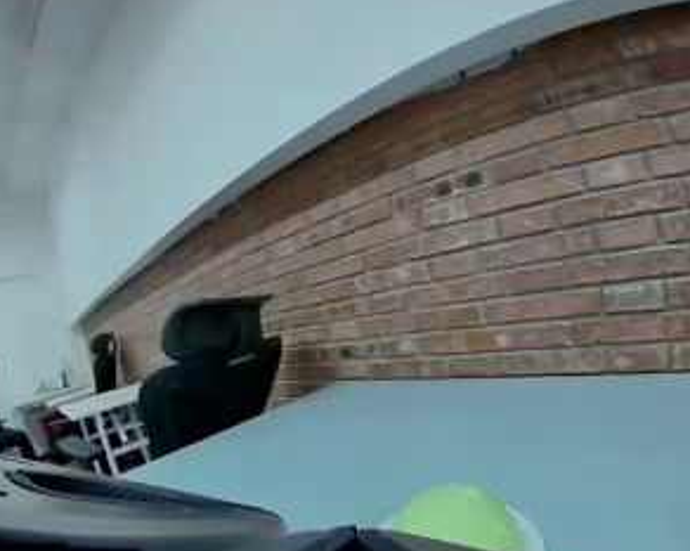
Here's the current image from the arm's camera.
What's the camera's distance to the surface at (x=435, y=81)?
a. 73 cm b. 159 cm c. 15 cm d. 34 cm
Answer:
a. 73 cm
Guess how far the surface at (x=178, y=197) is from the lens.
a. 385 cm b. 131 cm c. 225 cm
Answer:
b. 131 cm
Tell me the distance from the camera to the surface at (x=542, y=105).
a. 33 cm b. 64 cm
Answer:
b. 64 cm
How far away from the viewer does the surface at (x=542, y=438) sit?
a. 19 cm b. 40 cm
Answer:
b. 40 cm
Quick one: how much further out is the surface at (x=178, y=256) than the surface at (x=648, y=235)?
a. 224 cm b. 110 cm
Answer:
b. 110 cm
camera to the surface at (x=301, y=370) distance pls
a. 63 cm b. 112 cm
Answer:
b. 112 cm
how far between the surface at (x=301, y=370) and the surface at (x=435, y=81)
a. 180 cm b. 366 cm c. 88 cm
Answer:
c. 88 cm
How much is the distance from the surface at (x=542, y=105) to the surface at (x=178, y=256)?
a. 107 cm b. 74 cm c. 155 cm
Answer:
c. 155 cm
